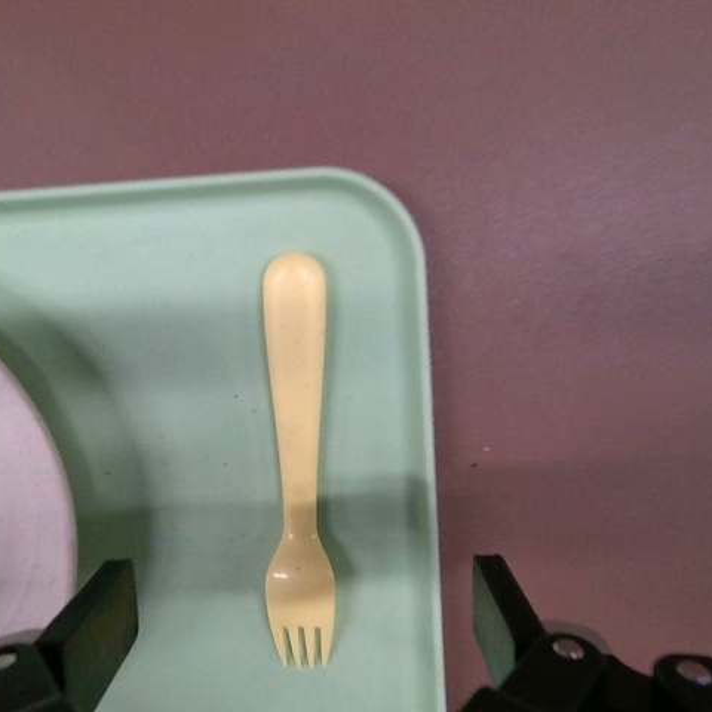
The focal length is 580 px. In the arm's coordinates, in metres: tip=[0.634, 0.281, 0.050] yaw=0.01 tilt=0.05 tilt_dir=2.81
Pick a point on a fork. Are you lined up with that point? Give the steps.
Fork: pixel (295, 462)
Where the gripper would land: (319, 508)
Gap right in the picture ≈ -0.008 m
Gap up in the picture ≈ 0.018 m
Picture right, in the arm's axes = (cos(yaw), sin(yaw)) = (cos(0.01), sin(0.01)) = (1.000, 0.010)
Picture up, in the arm's axes = (-sin(yaw), cos(yaw)) = (-0.010, 1.000)
Move = gap right × picture right + gap up × picture up = -0.008 × (1.000, 0.010) + 0.018 × (-0.010, 1.000) = (-0.008, 0.018) m
Target = tip + move = (0.634, 0.281) + (-0.008, 0.018) = (0.626, 0.299) m
Length of the move = √((-0.008)² + 0.018²) = 0.01970 m
Lined up (within 0.02 m)? 0.01970 < 0.02, so yes
